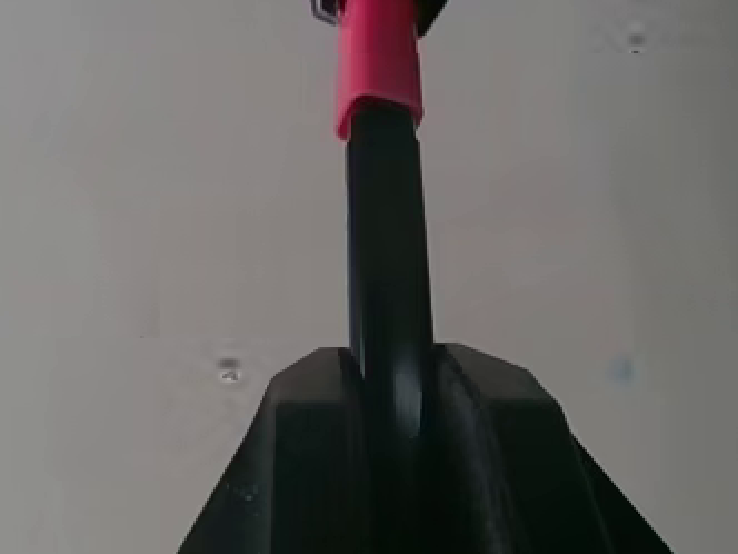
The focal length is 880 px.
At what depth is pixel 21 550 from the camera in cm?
17.1

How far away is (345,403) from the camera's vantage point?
0.251ft

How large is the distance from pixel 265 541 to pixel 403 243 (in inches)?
1.68

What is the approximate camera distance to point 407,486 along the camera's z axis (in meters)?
0.08

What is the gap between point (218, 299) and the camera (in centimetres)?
18.9

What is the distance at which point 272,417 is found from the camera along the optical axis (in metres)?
0.07

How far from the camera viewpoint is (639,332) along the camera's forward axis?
0.588 ft

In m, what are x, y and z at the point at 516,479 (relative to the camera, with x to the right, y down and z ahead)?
(0.011, 0.016, 0.068)

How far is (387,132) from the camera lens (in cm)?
10.5

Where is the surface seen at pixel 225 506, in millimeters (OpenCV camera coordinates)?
(-12, 19, 71)

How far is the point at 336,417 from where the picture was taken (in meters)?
0.07

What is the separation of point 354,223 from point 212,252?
0.10 meters

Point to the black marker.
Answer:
[385,261]
